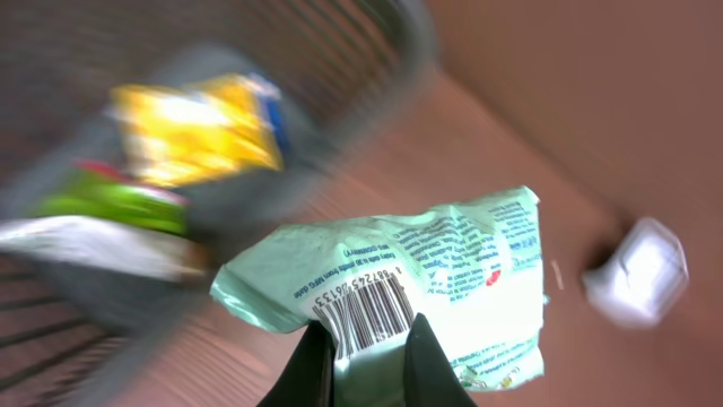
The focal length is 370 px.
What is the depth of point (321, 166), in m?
0.25
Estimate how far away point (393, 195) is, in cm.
56.1
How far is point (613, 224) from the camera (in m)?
0.66
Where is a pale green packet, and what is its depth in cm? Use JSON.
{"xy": [445, 263], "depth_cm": 9.1}
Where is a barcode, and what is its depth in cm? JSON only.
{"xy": [369, 315], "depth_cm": 7.8}
